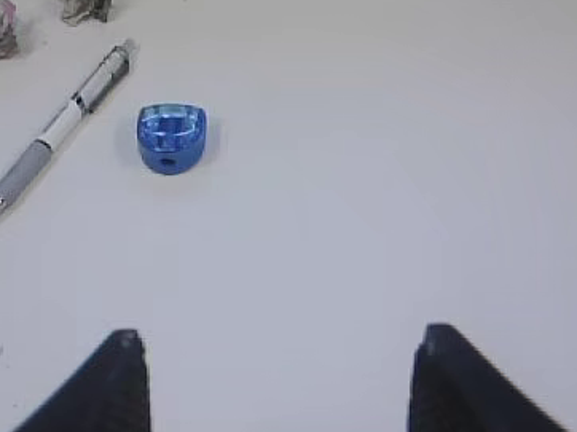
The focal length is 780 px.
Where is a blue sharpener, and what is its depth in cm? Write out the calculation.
Location: (172, 128)
Edge pixels: (137, 139), (204, 139)
Size in pixels = 204 − 137 = 67 px
Physical size ≈ 3.5 cm
Depth = focal length × physical size / size in pixels = 780 × 3.5 / 67 = 40.7 cm
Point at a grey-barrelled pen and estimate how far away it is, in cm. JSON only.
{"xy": [115, 64], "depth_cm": 46.5}
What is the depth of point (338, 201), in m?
0.412
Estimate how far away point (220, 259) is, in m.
0.389
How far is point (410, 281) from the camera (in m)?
0.382
